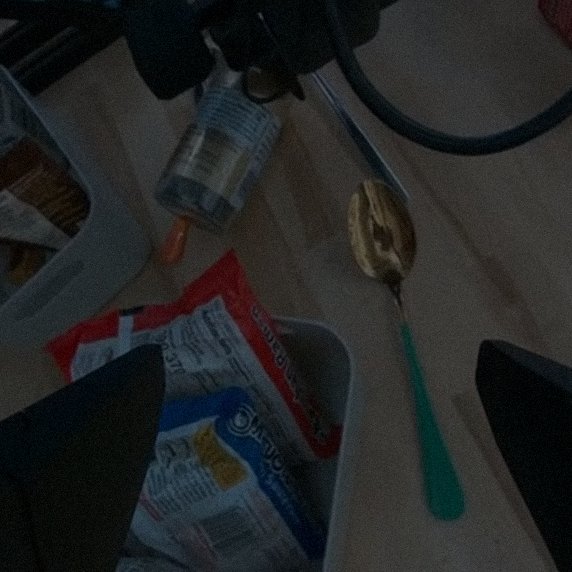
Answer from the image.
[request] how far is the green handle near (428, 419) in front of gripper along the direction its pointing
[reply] 15.7 centimetres along the approach axis.
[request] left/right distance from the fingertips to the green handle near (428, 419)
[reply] Roughly 7.3 centimetres right.
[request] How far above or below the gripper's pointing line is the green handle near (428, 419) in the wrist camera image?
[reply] The green handle near (428, 419) is 12.4 centimetres down.
